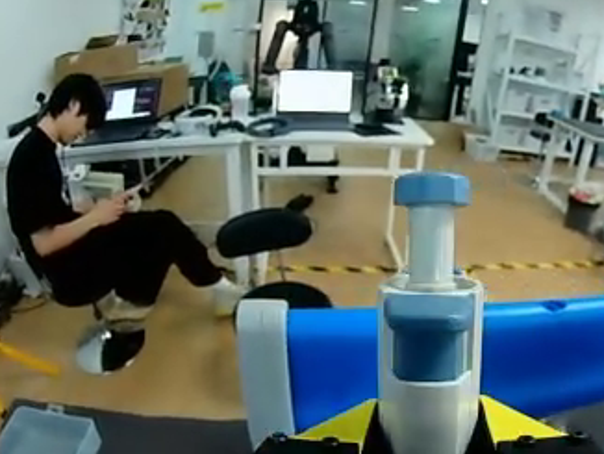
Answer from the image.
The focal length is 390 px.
Looking at this photo, is the pipette located at x=425, y=328 farther from the camera than the surface at x=208, y=173? True or false?
Answer:
false
Distance of the surface at x=588, y=188 from the lens? [m] Just the number.
Answer:
2.38
Work out how far the surface at x=299, y=106 is from the camera's viewpoint. [m] Just the number.
Answer:
1.83
